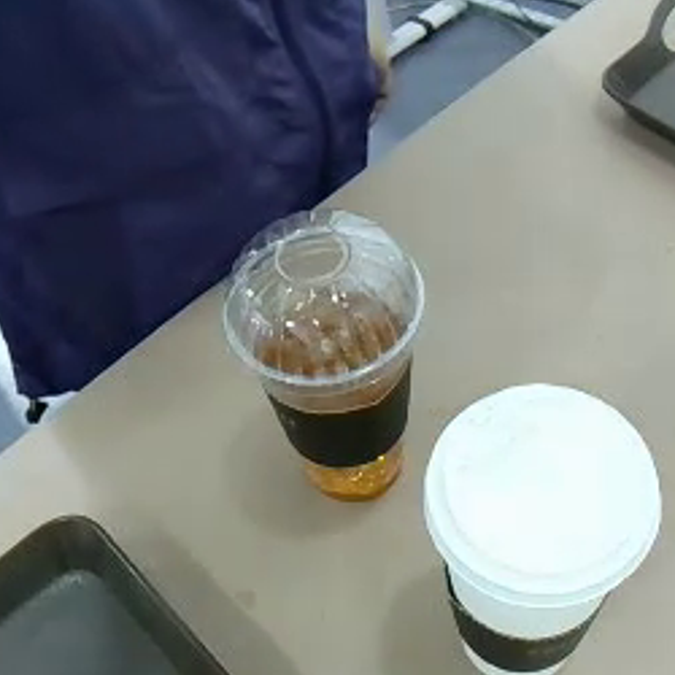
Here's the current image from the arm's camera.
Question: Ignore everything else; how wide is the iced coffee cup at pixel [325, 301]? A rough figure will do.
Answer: 8 cm

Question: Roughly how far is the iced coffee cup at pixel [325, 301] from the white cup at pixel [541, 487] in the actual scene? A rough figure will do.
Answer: 14 cm

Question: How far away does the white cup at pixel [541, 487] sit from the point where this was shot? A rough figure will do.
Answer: 35 cm

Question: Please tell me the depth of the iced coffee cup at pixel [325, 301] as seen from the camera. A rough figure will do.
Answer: 43 cm

